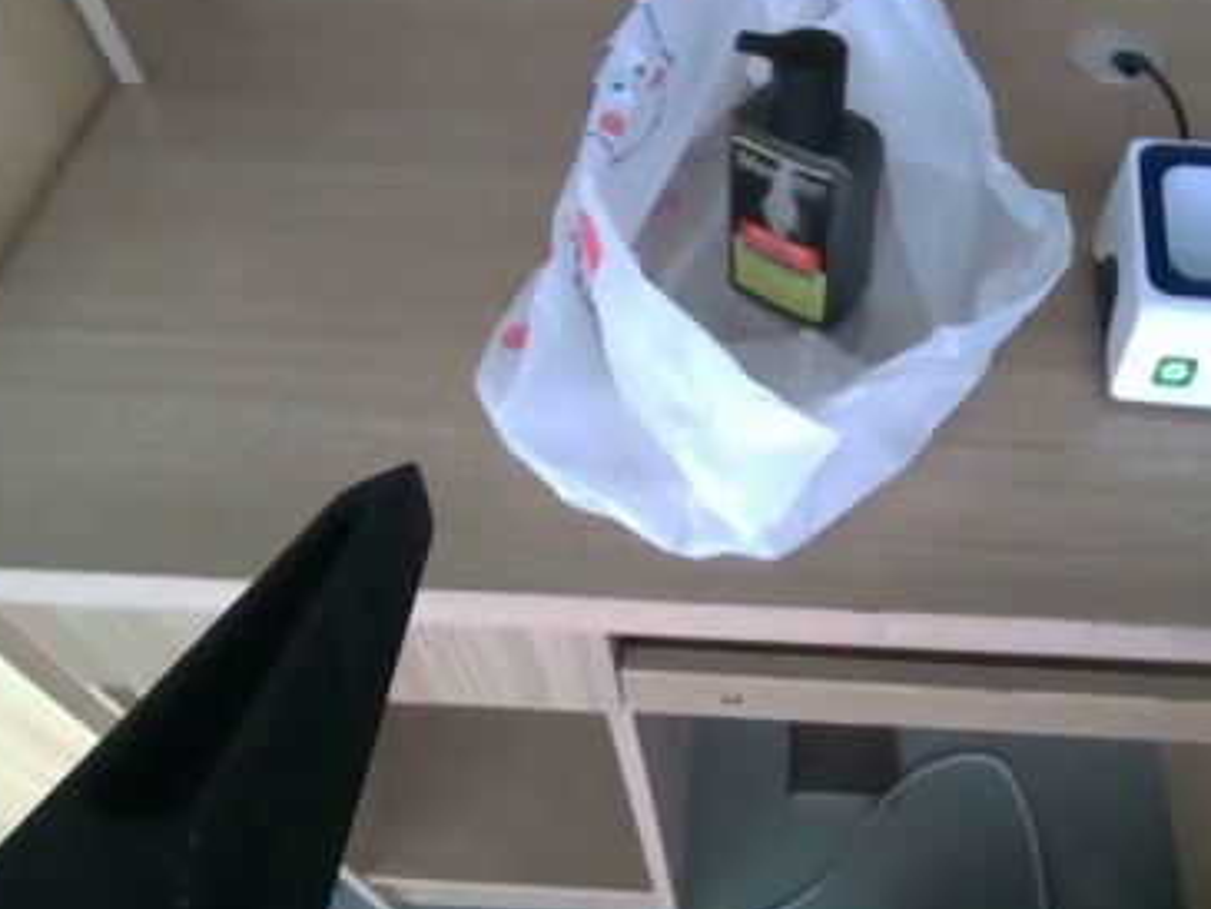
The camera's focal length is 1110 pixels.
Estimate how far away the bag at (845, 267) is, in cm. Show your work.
Actual span ≈ 17.3 cm
Endpoints: (582, 141), (1001, 342)
Span in pixels = √((1001 - 582)² + (342 - 141)²) = 465 px
Distance = focal length × actual span / span in pixels = 1110 × 17.3 / 465 = 41.3 cm
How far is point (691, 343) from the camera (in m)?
0.381
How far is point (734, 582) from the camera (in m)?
0.442
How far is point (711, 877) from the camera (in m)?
1.066
